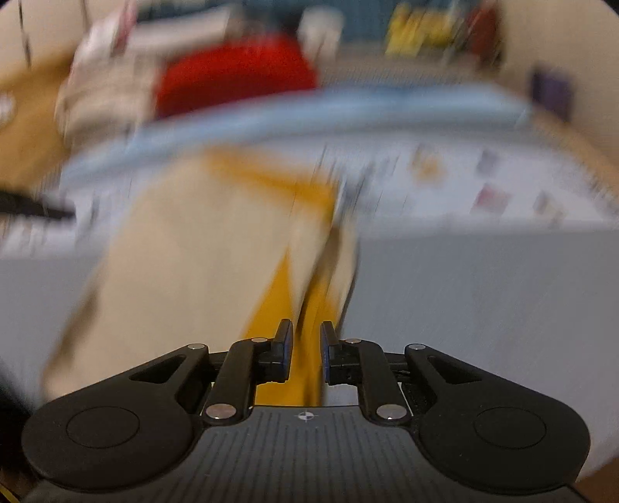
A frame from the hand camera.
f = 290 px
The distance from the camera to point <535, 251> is 35.1cm.
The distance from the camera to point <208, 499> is 3.2cm.
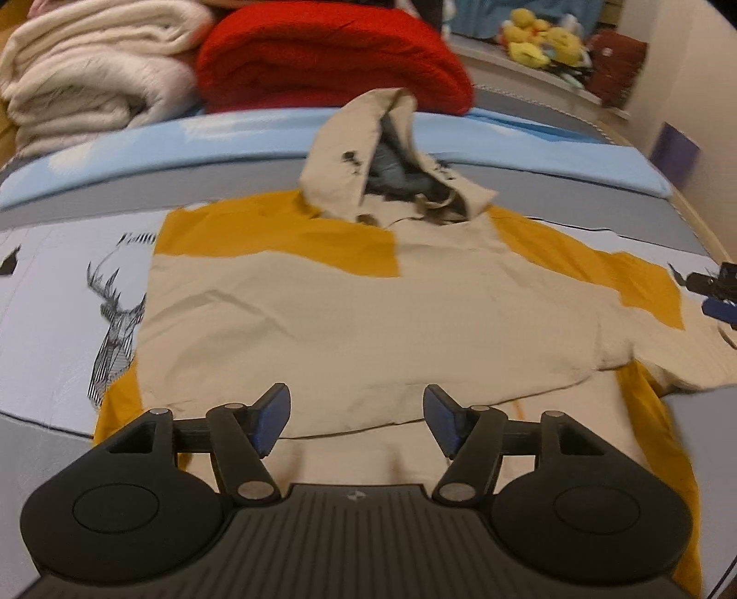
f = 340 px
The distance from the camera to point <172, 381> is 24.8cm.
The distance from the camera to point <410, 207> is 43.8cm.
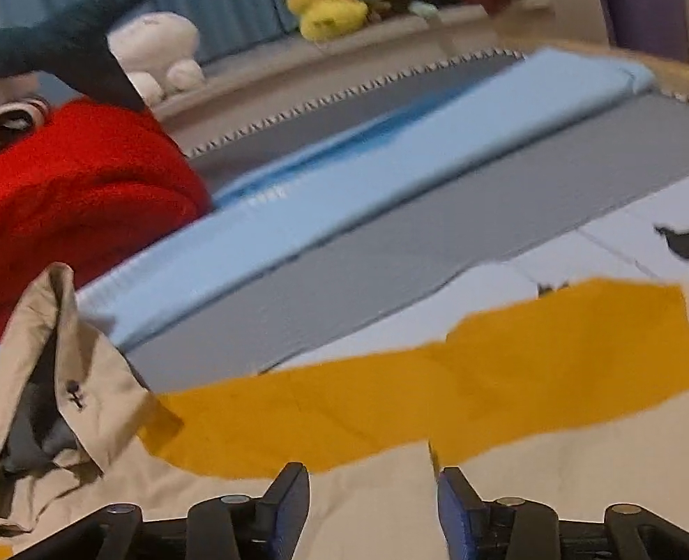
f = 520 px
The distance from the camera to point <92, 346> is 51.5cm.
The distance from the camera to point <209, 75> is 120.2cm.
